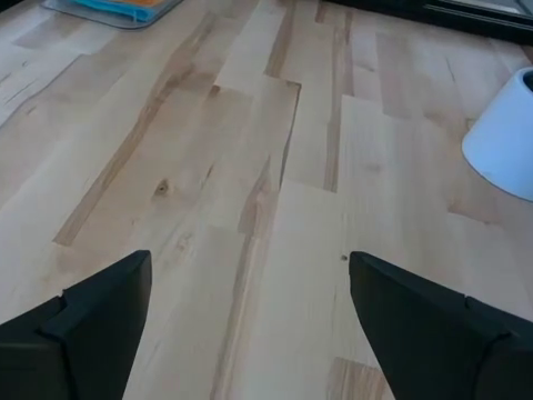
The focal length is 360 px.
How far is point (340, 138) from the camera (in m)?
0.33
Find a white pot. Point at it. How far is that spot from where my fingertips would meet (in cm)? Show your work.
Where the fingertips would meet: at (251, 266), depth: about 11.0 cm
White pot: at (525, 145), depth: about 28.8 cm
Forward = object depth - fingertip depth = 28.8 - 11.0 = 17.8 cm
Right of the fingertips: about 23.9 cm
Down from the fingertips: about -6.6 cm
Distance = sqrt(forward^2 + right^2 + down^2) = sqrt(17.8^2 + 23.9^2 + (-6.6)^2) = 30.5 cm
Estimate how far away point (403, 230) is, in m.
0.27
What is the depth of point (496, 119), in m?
0.30
